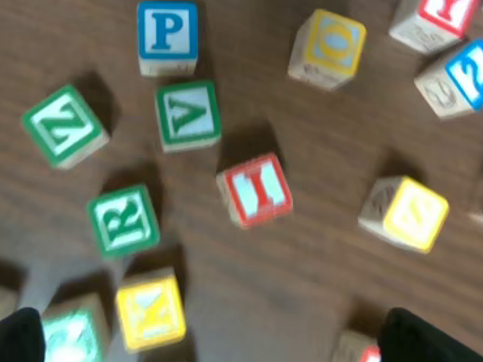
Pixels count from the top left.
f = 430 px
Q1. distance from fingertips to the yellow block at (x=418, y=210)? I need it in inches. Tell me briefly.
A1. 7 in away.

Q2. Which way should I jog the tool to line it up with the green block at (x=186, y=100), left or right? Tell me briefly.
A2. left

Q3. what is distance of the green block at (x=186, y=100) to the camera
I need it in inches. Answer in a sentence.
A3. It's about 8 in away.

